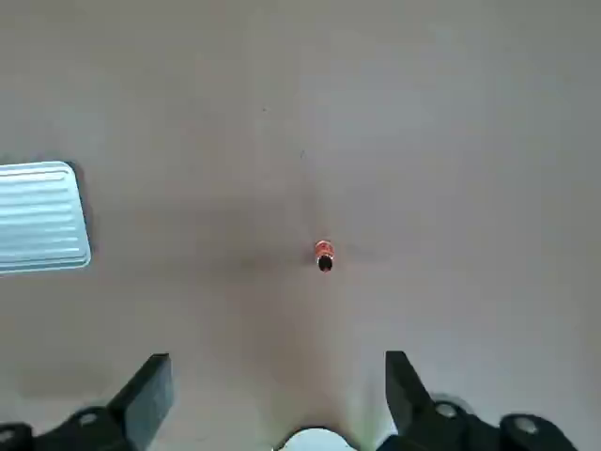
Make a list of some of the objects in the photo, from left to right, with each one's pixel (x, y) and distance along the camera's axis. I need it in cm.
white plastic tray: [42, 224], 67.8 cm
small red battery: [324, 250], 63.0 cm

